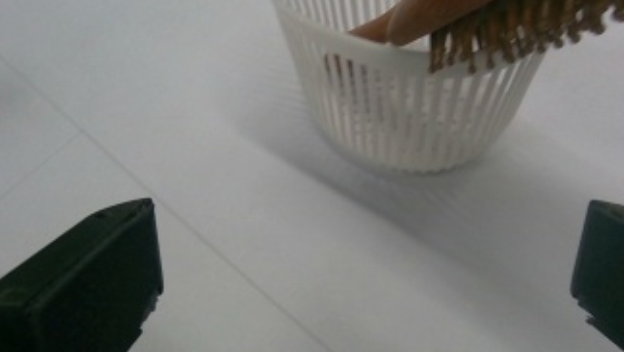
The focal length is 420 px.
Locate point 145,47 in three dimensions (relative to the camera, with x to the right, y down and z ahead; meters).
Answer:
(-0.132, -0.102, 0.340)

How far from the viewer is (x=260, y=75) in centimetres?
30.1

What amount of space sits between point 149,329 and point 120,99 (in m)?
0.176

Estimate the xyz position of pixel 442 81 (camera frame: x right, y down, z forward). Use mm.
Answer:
(51, -37, 162)

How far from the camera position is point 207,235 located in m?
0.240

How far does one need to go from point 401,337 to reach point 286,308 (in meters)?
0.059

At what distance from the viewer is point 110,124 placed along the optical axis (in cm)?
30.1

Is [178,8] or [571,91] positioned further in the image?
[178,8]

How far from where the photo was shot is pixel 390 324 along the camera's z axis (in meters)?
0.198

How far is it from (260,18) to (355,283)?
0.741 ft

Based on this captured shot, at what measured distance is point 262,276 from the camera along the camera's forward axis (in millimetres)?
221

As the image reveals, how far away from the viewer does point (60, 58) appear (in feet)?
1.146

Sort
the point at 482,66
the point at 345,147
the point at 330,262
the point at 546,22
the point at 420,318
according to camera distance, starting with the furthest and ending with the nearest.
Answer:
the point at 345,147 > the point at 330,262 > the point at 420,318 > the point at 482,66 > the point at 546,22

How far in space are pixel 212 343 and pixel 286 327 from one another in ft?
0.123

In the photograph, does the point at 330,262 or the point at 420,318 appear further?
the point at 330,262

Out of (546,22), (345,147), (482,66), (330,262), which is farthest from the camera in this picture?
(345,147)

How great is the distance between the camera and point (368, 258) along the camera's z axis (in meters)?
0.217

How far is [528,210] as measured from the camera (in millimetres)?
216

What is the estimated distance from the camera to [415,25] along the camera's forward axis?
143 millimetres

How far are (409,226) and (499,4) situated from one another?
0.420 ft

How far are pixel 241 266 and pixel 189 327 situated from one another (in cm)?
4.0

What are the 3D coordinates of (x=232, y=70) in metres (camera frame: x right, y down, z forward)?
(-0.058, -0.077, 0.309)

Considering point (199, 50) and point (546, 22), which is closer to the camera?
point (546, 22)
